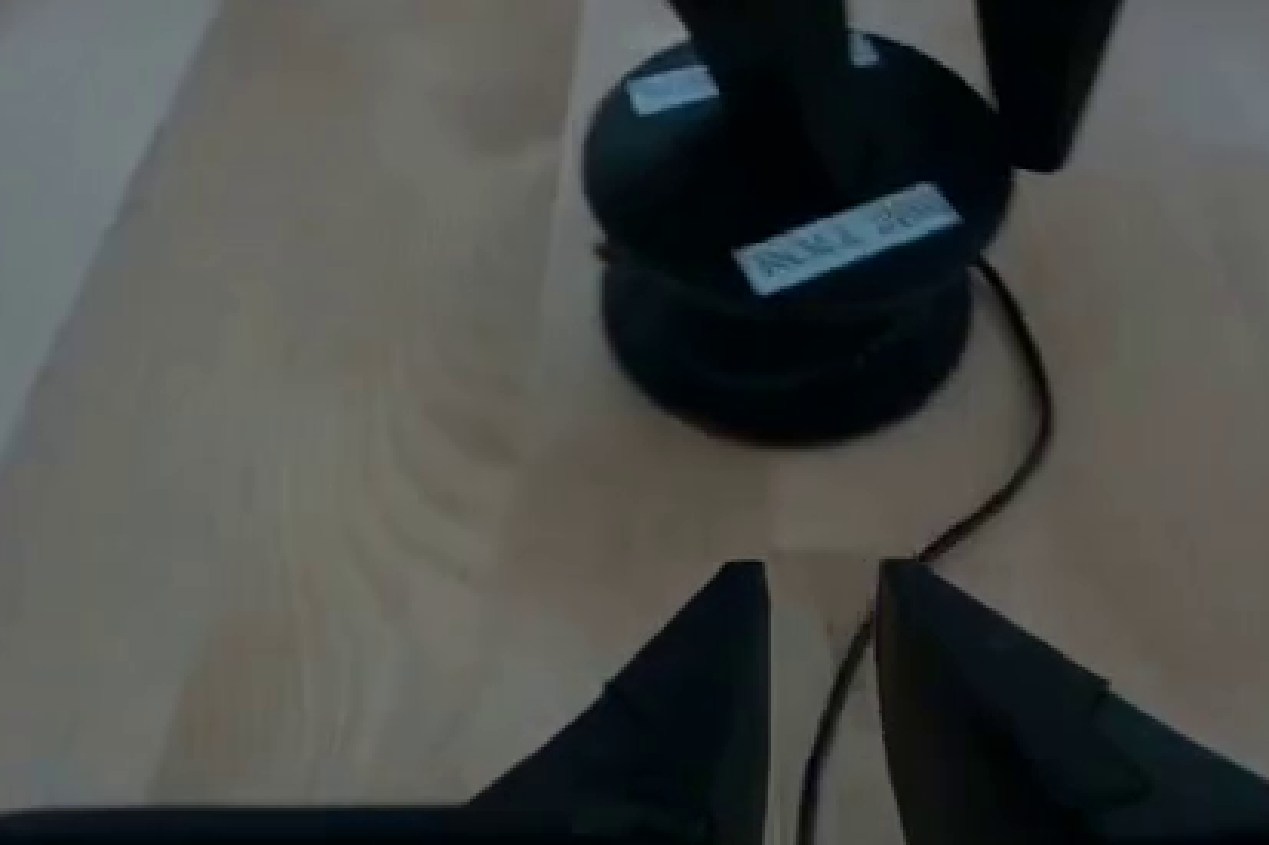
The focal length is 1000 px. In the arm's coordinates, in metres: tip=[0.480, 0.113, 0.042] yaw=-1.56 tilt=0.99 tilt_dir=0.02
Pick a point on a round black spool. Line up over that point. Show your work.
Round black spool: at (797, 367)
Going straight down, the gripper lands at: (805, 732)
Offset right in the picture ≈ 0.000 m
Offset up in the picture ≈ 0.051 m
Picture right, in the arm's axes = (cos(yaw), sin(yaw)) = (cos(-1.56), sin(-1.56)) = (0.011, -1.000)
Picture up, in the arm's axes = (-sin(yaw), cos(yaw)) = (1.000, 0.011)
Move = offset right × picture right + offset up × picture up = 0.000 × (0.011, -1.000) + 0.051 × (1.000, 0.011) = (0.051, 0.001) m
New position = tip + move = (0.480, 0.113) + (0.051, 0.001) = (0.531, 0.114) m
Length of the move = √(0.051² + 0.001²) = 0.051 m
Already lined up (within 0.02 m)? 0.051 ≥ 0.02, so no
